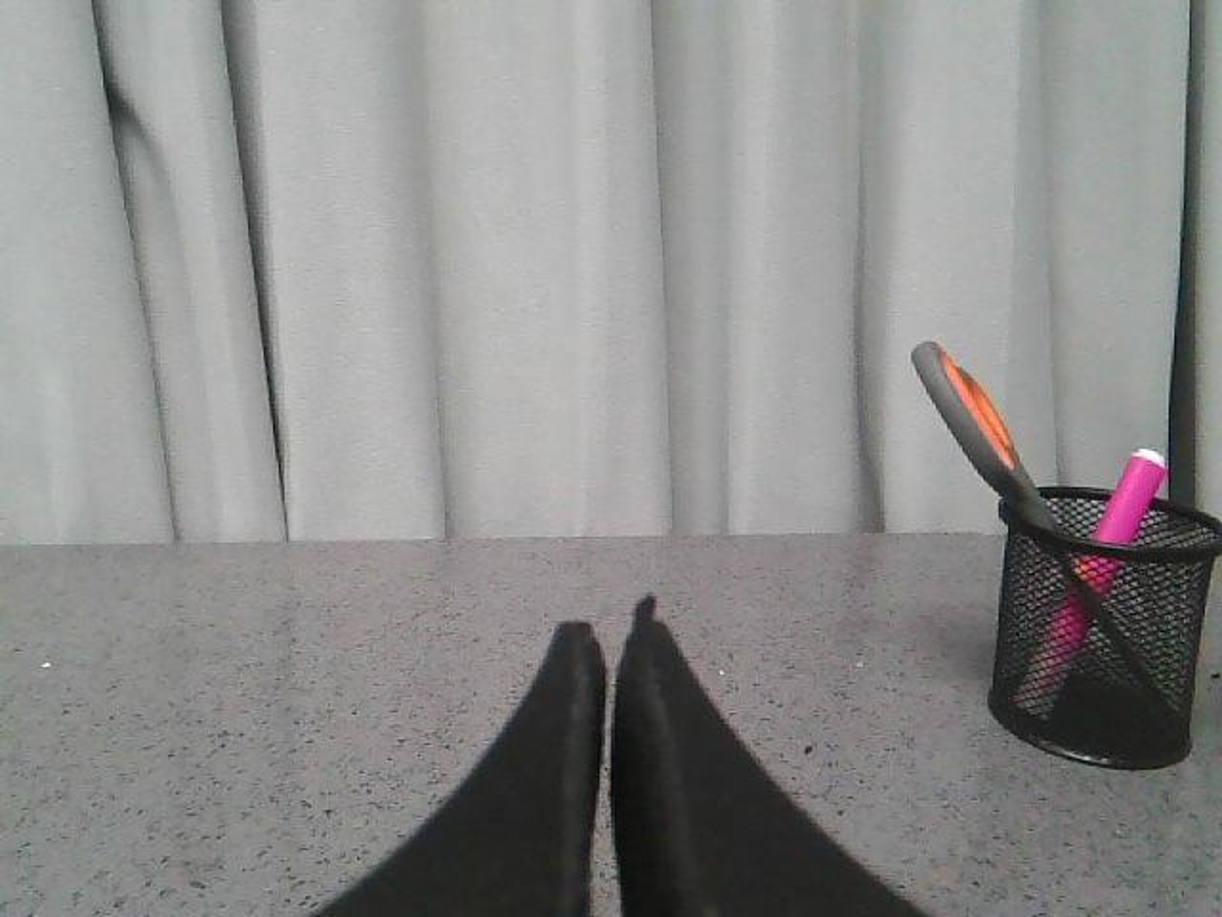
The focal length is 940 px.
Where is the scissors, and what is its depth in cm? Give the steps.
Pixel: (965, 405)
Endpoints: (925, 343), (1040, 526)
Size in the image = sqrt((1040 - 925)**2 + (526 - 343)**2) = 216 px
True size ~ 9.1 cm
Depth = focal length * true size / size in the image = 940 * 9.1 / 216 = 39.6 cm
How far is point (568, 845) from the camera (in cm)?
6.8
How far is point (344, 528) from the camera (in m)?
0.639
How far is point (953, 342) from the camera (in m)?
0.648
